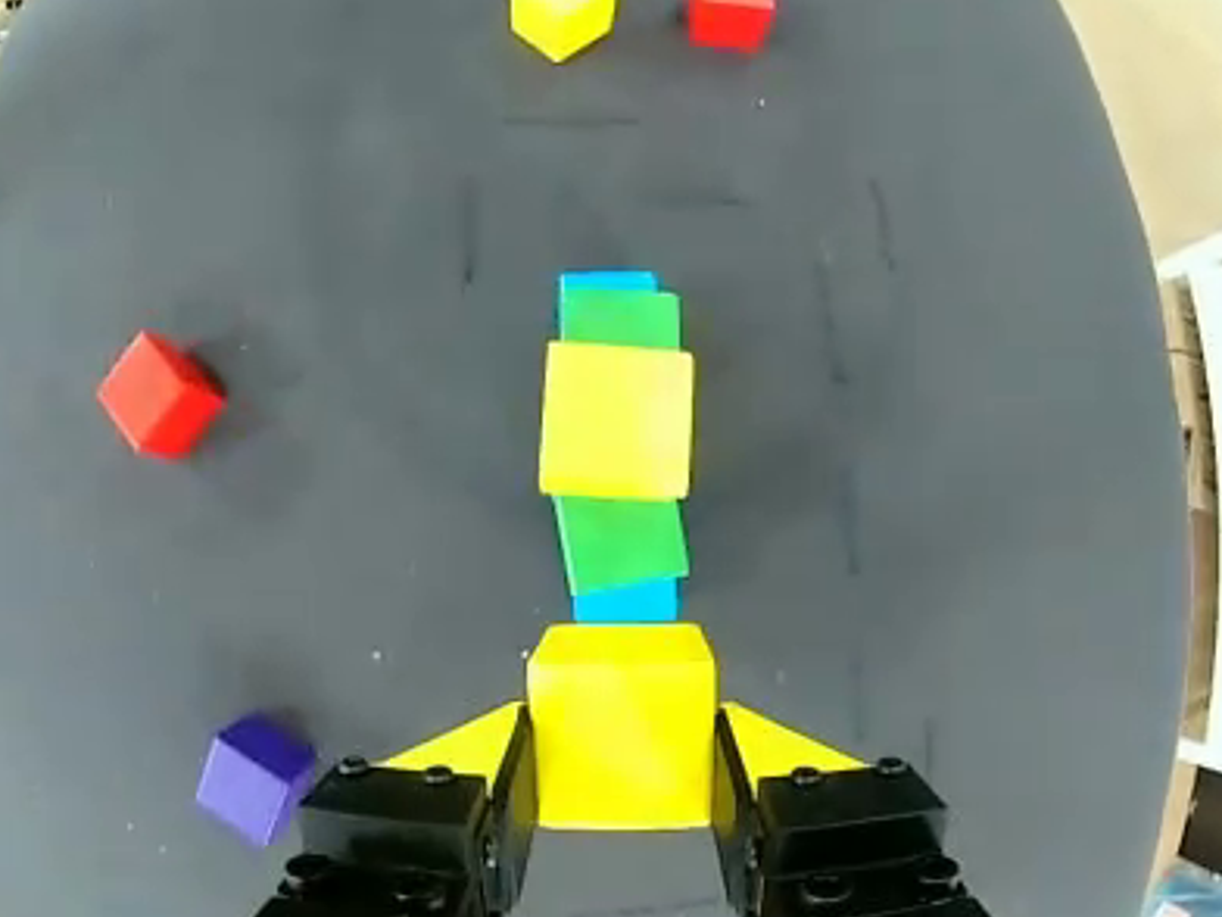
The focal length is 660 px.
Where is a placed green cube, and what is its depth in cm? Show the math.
Position in the image: (615, 544)
Opposite edges: (563, 546), (680, 527)
Apparent size = √((680 − 563)² + (546 − 527)²) = 119 px
True size ≈ 2.9 cm
Distance = focal length × true size / apparent size = 660 × 2.9 / 119 = 16.1 cm
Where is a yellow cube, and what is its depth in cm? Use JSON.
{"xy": [559, 4], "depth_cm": 20.0}
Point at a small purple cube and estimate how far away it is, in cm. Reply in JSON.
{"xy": [257, 768], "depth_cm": 16.4}
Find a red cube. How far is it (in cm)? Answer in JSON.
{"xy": [734, 4], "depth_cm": 21.3}
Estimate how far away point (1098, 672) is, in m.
0.239
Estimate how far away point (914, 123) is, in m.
0.248
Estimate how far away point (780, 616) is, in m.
0.221
